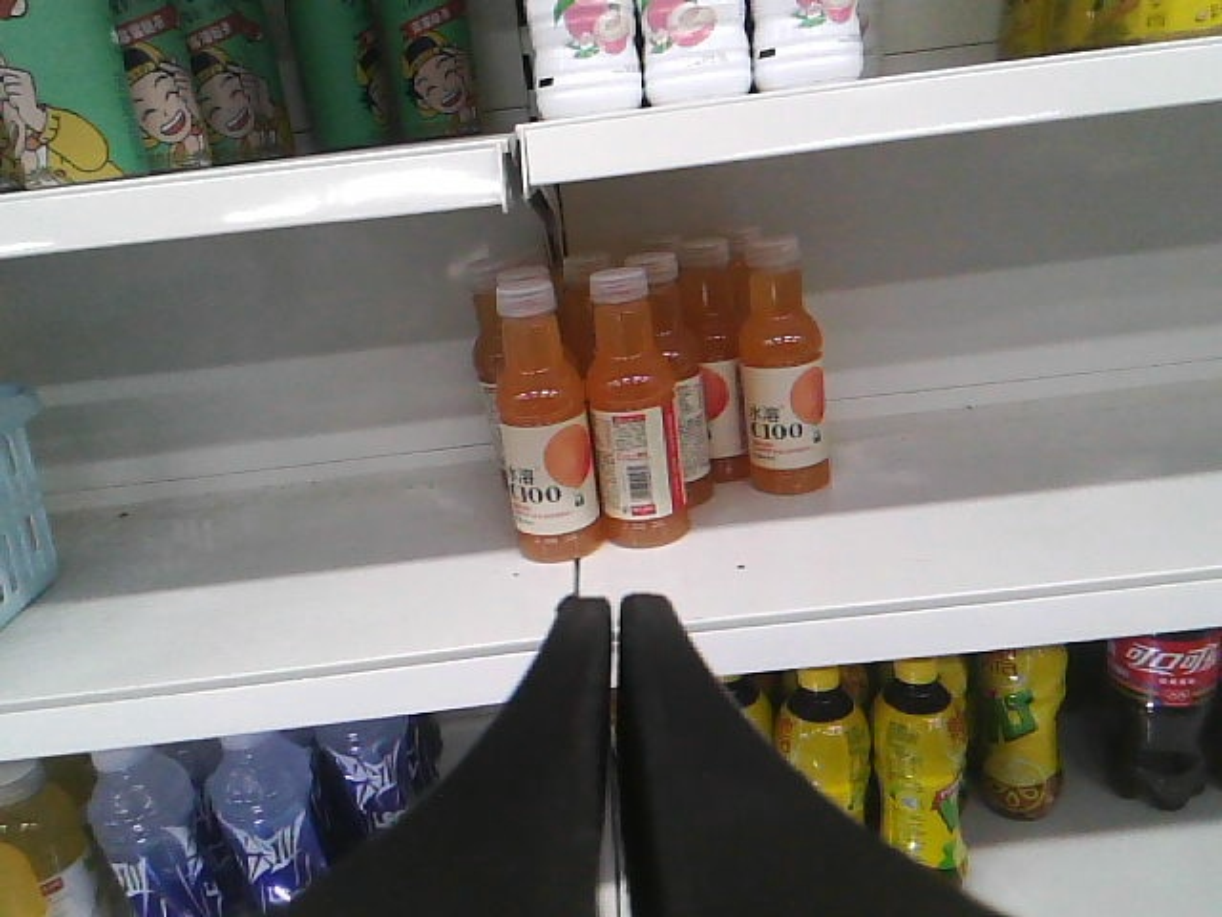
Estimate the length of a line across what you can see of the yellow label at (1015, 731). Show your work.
True size ≈ 5.6 cm
Edge pixels: (984, 731), (1056, 731)
Size in the image = 1056 - 984 = 72 px
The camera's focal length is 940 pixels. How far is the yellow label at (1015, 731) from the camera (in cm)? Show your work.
Distance from the camera = focal length · true size / size in the image = 940 · 5.6 / 72 = 73.1 cm
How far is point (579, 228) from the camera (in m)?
0.837
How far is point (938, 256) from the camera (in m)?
0.839
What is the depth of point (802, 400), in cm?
71.0
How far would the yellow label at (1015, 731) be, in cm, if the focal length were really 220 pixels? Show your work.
Distance from the camera = focal length · true size / size in the image = 220 · 5.6 / 72 = 17.1 cm
